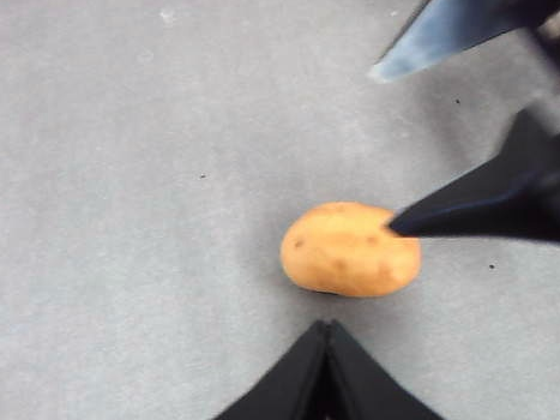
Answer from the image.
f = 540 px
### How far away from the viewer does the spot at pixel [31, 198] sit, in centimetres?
47 centimetres or so.

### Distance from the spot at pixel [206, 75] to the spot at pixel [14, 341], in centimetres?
I get 26 centimetres.

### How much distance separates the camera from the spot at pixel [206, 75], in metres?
Maybe 0.50 metres.

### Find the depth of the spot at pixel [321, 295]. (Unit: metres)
Its depth is about 0.38 metres.

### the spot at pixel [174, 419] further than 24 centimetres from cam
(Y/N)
Y

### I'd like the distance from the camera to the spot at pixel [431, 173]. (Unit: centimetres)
About 41 centimetres from the camera.

